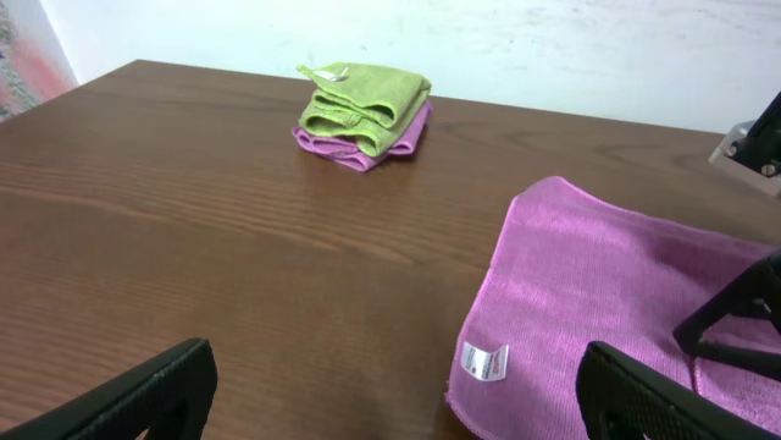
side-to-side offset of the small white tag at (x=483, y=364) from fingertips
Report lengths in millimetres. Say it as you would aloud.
Sixty-one millimetres right
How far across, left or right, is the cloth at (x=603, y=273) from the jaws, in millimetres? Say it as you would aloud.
One hundred seventy-seven millimetres right
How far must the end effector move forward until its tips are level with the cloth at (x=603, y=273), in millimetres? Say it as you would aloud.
Two hundred eight millimetres
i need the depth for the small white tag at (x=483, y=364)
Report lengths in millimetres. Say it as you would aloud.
Two hundred sixty-three millimetres
